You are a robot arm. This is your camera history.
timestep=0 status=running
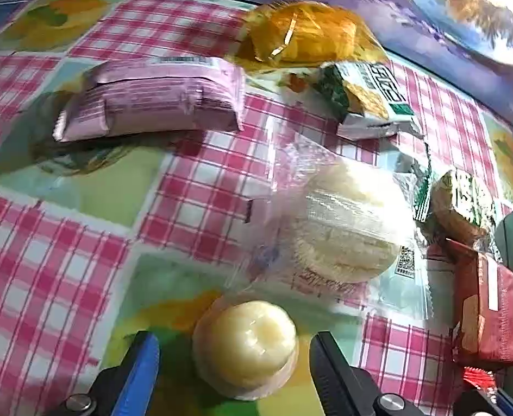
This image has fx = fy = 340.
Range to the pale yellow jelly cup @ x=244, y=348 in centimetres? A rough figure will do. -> 11
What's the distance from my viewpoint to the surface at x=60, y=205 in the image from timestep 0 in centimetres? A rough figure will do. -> 16
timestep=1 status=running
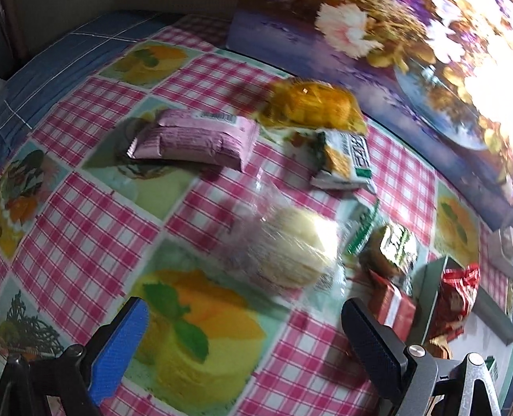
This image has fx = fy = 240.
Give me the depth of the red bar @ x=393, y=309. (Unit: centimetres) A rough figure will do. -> 16
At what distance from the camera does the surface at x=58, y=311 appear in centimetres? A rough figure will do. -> 14
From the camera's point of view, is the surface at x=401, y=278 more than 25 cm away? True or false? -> false
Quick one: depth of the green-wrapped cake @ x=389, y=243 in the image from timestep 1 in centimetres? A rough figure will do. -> 19
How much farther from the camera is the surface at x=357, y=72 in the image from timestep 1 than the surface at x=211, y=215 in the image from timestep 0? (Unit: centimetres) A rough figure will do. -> 9
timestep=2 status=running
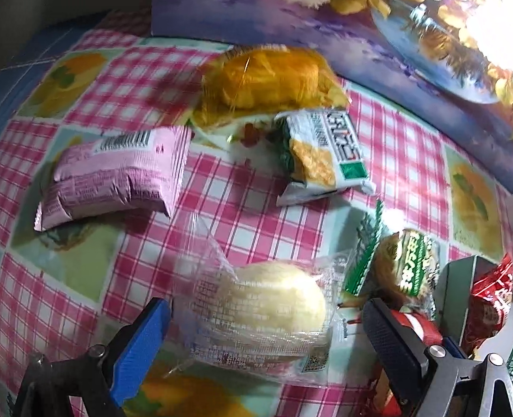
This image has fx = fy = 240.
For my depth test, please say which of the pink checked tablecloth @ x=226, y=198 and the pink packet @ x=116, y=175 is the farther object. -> pink checked tablecloth
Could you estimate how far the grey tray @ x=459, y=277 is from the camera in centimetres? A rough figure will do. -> 14
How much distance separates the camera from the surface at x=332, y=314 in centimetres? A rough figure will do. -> 10
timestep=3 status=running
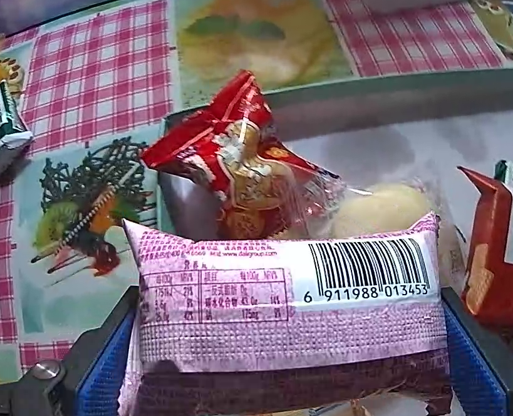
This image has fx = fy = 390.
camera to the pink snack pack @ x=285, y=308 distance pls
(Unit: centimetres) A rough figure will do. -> 9
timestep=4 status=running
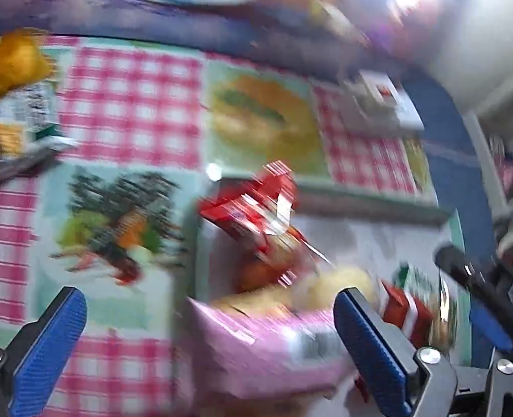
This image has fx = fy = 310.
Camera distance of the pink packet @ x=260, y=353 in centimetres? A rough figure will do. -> 14
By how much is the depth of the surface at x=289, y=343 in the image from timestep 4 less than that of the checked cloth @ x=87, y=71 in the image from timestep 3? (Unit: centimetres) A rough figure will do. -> 11
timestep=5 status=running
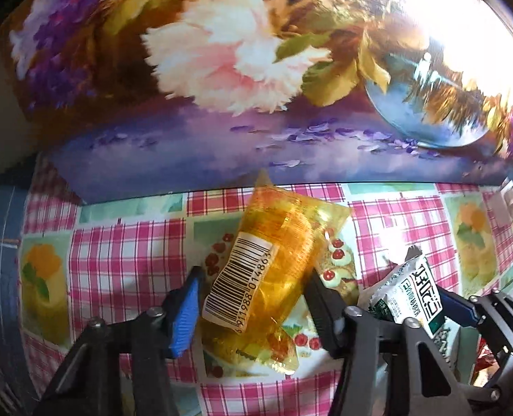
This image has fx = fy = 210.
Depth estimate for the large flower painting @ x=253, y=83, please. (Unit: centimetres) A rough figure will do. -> 9
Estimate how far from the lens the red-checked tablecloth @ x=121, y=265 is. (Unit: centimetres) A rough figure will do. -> 14
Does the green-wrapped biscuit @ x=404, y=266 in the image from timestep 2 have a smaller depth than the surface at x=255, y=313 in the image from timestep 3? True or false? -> false
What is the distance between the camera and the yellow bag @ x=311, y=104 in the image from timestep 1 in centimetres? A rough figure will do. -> 23
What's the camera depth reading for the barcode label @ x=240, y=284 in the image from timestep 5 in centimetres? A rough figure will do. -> 9
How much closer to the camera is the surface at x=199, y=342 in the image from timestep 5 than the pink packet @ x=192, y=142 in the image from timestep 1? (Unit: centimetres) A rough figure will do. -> 7
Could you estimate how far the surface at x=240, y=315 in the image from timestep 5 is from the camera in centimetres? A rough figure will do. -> 9
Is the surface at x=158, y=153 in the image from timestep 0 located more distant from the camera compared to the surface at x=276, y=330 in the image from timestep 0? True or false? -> true
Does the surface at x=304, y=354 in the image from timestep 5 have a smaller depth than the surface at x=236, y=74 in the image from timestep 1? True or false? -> true
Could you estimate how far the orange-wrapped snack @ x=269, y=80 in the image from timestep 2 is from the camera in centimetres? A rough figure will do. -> 15
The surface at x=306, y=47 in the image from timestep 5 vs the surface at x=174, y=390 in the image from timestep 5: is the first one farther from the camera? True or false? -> false
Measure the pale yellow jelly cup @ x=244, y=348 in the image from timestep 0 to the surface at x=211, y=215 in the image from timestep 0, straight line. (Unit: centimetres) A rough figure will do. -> 8
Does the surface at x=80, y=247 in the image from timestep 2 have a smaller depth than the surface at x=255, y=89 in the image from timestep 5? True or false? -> false
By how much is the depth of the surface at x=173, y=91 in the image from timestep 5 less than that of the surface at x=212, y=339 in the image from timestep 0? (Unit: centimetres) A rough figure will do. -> 2
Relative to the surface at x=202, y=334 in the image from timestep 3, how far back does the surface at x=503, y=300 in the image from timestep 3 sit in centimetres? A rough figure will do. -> 5
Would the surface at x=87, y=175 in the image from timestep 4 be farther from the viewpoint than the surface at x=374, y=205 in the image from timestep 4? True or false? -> false
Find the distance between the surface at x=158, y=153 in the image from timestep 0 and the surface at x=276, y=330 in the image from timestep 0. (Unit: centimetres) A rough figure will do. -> 12
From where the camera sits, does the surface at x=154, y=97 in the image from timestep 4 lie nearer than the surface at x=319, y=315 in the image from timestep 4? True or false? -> false
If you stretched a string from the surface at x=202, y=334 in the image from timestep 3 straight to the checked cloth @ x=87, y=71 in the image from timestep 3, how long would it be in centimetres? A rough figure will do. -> 24
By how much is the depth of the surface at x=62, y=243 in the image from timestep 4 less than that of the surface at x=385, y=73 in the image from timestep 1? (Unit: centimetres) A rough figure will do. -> 6
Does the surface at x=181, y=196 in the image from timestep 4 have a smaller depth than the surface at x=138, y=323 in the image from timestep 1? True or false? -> false
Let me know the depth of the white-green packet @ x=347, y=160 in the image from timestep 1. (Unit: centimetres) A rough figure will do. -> 21
